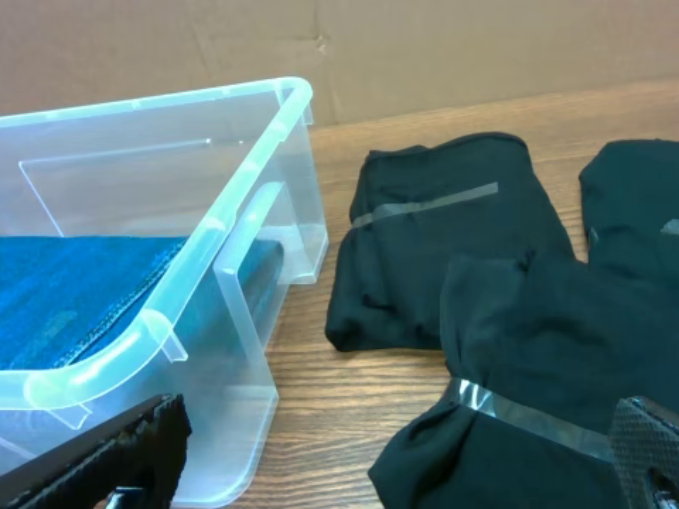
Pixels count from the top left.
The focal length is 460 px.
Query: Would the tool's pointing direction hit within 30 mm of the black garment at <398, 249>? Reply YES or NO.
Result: NO
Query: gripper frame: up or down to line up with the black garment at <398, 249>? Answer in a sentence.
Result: In the end effector's frame, the vertical direction toward the black garment at <398, 249> is down.
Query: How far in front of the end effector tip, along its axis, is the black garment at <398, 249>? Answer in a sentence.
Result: The along-axis distance from the fingertips to the black garment at <398, 249> works out to 22.6 cm.
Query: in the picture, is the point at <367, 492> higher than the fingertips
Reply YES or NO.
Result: NO.
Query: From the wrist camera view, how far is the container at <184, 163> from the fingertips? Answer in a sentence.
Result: From the end effector fingertips to the container at <184, 163> it is 37.4 cm.
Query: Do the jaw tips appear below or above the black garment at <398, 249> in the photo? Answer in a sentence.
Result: In the photo, the jaw tips are below the black garment at <398, 249>.
